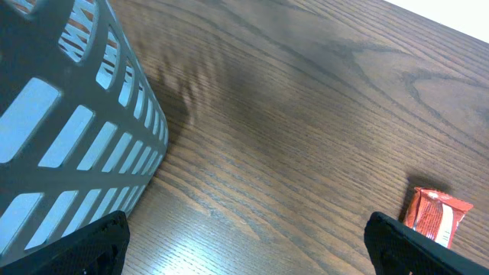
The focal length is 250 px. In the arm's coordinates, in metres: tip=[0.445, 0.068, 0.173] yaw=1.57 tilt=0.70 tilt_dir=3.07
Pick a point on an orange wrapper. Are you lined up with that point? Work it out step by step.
Orange wrapper: at (437, 211)
Going straight down, the gripper lands at: (235, 209)
Error right in the image: about 0.200 m
Error up in the image: about -0.001 m
Image right, in the arm's axes = (cos(yaw), sin(yaw)) = (cos(1.57), sin(1.57)) = (0.001, 1.000)
Image up, in the arm's axes = (-sin(yaw), cos(yaw)) = (-1.000, 0.001)
Move = error right * image right + error up * image up = 0.200 * (0.001, 1.000) + (-0.001) * (-1.000, 0.001) = (0.001, 0.200) m
Target = tip + move = (0.445, 0.068) + (0.001, 0.200) = (0.446, 0.268) m
Distance to move = sqrt(0.001^2 + 0.200^2) = 0.200 m
Lined up (within 0.02 m)? 0.200 >= 0.02, so no
